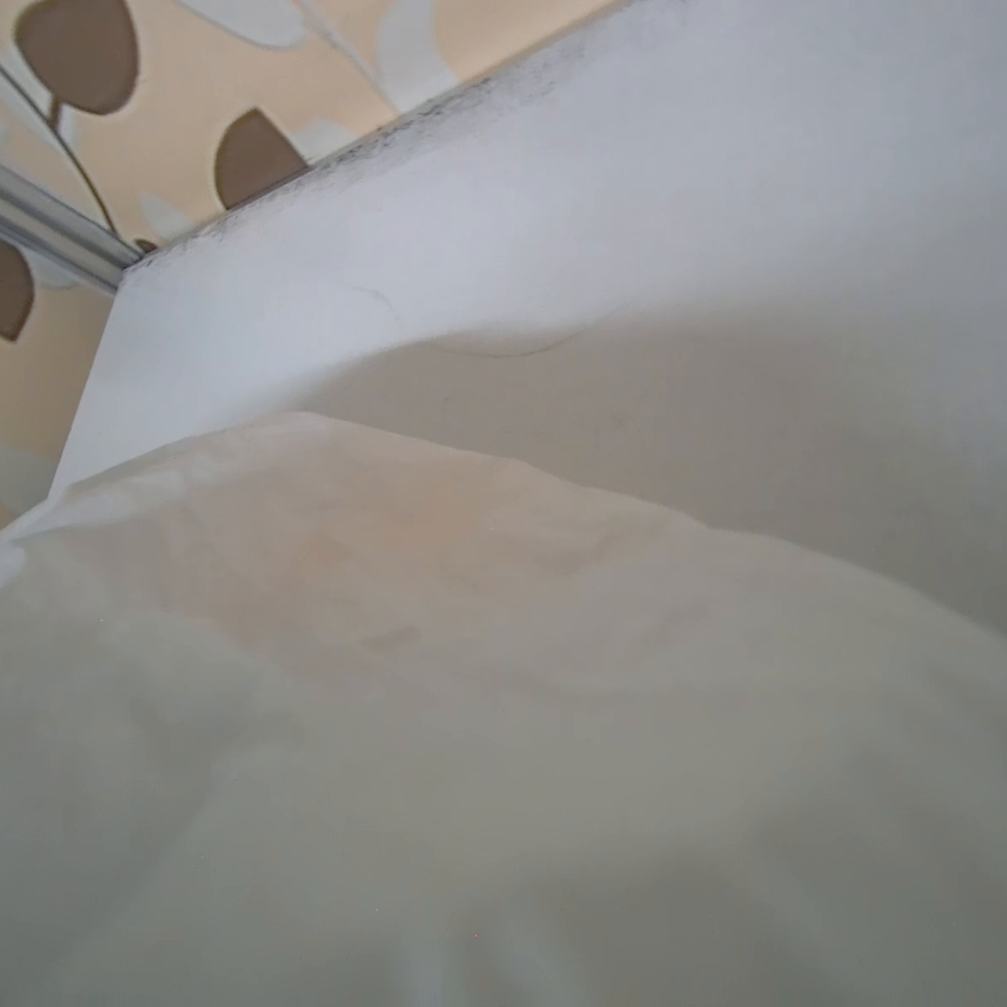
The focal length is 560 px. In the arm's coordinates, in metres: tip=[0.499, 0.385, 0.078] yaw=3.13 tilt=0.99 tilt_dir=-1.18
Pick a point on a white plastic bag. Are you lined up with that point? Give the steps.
White plastic bag: pixel (184, 826)
Where the gripper would land if lowered vertically: (640, 789)
Offset right in the picture ≈ -0.101 m
Offset up in the picture ≈ -0.007 m
Picture right, in the arm's axes = (cos(yaw), sin(yaw)) = (cos(3.13), sin(3.13)) = (-1.000, 0.012)
Picture up, in the arm's axes = (-sin(yaw), cos(yaw)) = (-0.012, -1.000)
Move = offset right × picture right + offset up × picture up = -0.101 × (-1.000, 0.012) + (-0.007) × (-0.012, -1.000) = (0.101, 0.006) m
Target = tip + move = (0.499, 0.385) + (0.101, 0.006) = (0.600, 0.391) m
Distance to move = √(0.101² + 0.006²) = 0.101 m
Lined up (within 0.02 m)? 0.101 ≥ 0.02, so no
